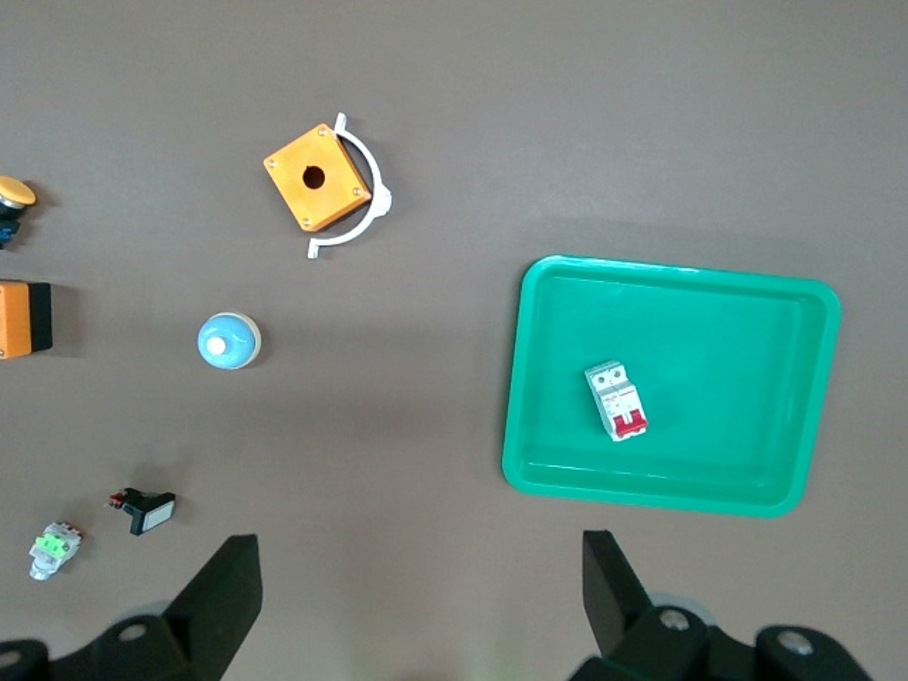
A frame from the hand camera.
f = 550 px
[INFO] estimated width of the green tray (m): 0.326
[INFO] the green tray camera depth (m): 0.595
